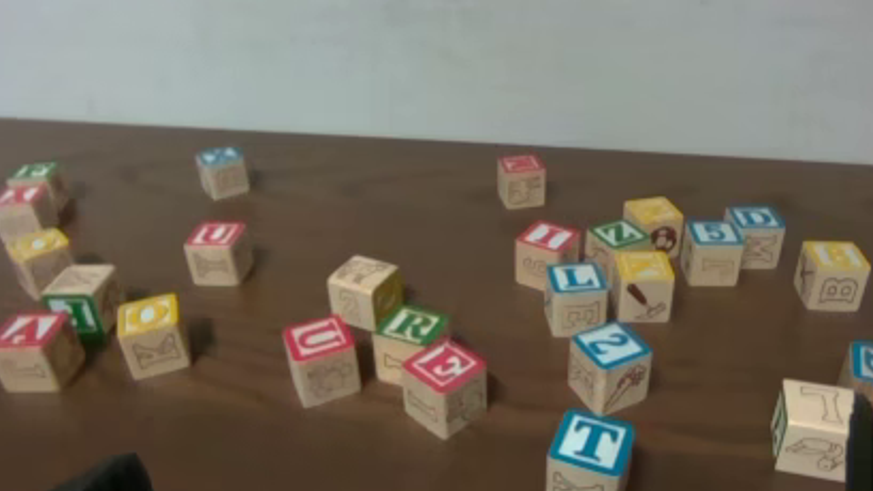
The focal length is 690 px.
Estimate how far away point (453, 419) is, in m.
0.324
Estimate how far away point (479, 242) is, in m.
0.484
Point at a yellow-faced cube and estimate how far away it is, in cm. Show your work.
Location: (833, 267)
Endpoints: (832, 242), (832, 310)
Apparent size = 310 - 242 = 68 px
True size ≈ 4.0 cm
Depth = focal length * true size / apparent size = 690 * 4.0 / 68 = 40.6 cm
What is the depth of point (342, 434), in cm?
33.1
